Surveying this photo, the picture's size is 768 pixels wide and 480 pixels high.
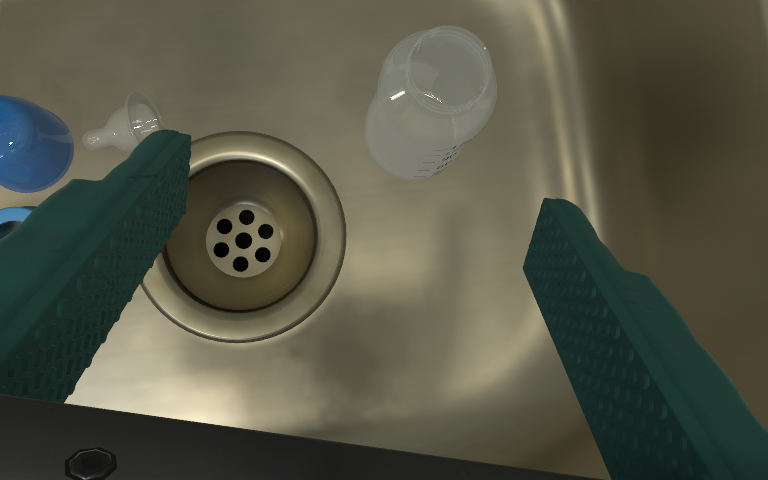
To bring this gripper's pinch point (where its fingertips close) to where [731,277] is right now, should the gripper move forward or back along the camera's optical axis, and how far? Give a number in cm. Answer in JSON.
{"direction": "forward", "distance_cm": 9.6}

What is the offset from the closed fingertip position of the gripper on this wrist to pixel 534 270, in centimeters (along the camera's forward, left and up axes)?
(-0.5, -4.8, -1.9)

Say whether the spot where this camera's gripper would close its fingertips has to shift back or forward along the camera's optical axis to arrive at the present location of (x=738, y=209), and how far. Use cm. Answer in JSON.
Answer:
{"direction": "forward", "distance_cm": 9.1}

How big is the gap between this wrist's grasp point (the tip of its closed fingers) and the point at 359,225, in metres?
0.191

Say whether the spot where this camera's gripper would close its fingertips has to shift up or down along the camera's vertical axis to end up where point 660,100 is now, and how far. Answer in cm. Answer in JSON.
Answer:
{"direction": "up", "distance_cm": 5.7}

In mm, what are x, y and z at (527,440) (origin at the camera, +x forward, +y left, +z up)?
(376, -75, -105)

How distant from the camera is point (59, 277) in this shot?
4.69 inches

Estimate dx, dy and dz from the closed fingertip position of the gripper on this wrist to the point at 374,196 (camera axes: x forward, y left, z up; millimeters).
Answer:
(194, 0, 14)

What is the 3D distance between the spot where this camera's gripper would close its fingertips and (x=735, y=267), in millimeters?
182

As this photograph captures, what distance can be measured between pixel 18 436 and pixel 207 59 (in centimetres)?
35.6

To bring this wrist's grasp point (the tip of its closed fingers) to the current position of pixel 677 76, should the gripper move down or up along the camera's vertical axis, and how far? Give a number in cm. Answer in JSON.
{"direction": "up", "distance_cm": 6.5}

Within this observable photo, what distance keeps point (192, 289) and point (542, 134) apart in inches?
8.55

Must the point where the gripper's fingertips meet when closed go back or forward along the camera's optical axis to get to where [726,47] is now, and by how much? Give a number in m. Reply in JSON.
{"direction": "forward", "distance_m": 0.090}

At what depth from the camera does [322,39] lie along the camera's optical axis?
40.8 centimetres

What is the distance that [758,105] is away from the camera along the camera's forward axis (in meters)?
0.284

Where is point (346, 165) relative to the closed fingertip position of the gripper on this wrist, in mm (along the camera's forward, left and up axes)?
(194, 15, 32)

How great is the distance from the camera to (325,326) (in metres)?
0.391

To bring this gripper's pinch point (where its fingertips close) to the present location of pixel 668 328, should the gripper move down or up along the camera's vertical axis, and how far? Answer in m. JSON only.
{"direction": "down", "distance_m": 0.028}

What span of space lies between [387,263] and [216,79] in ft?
0.460

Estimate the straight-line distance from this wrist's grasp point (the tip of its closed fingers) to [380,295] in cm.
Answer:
19.2
